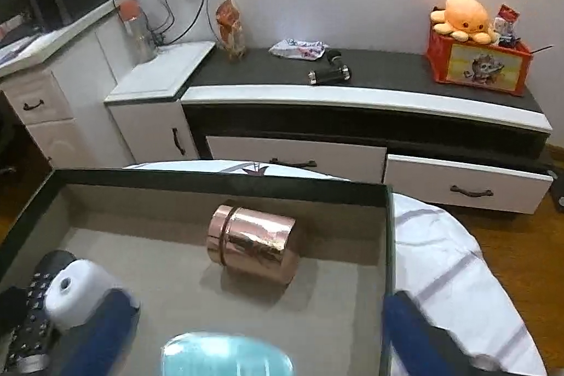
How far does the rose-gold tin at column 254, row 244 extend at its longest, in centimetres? 5.9 cm end to end.
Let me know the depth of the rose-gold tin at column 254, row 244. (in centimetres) Depth: 20.3 cm.
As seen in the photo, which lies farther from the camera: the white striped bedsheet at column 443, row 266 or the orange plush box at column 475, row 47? My answer is the orange plush box.
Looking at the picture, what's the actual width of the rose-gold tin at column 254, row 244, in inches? Roughly 1.6 in.
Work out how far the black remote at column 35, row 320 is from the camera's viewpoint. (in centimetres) It's roughly 20.5 cm from the lens.
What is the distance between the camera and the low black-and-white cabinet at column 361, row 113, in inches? Roughly 35.4 in.
